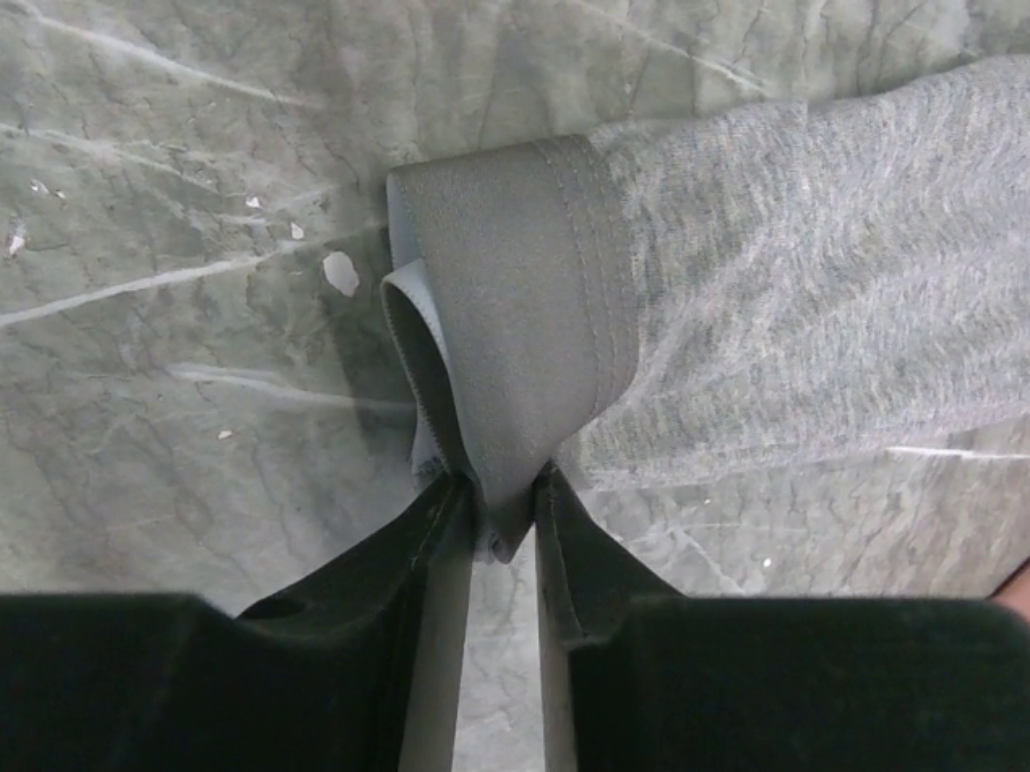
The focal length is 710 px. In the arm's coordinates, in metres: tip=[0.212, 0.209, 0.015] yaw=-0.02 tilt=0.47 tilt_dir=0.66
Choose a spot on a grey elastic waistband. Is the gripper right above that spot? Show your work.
Grey elastic waistband: pixel (513, 300)
Spot straight below the gripper: (487, 449)
Gap right in the image: about -0.003 m
Gap up in the image: about 0.049 m
Image right, in the arm's axes = (cos(yaw), sin(yaw)) = (cos(-0.02), sin(-0.02)) = (1.000, -0.020)
Image up, in the arm's axes = (-sin(yaw), cos(yaw)) = (0.020, 1.000)
Move = gap right * image right + gap up * image up = -0.003 * (1.000, -0.020) + 0.049 * (0.020, 1.000) = (-0.002, 0.049) m
Goal = tip + move = (0.212, 0.209) + (-0.002, 0.049) = (0.210, 0.258) m
Length of the move = sqrt((-0.002)^2 + 0.049^2) = 0.049 m
Lined up (within 0.02 m)? 0.049 >= 0.02, so no
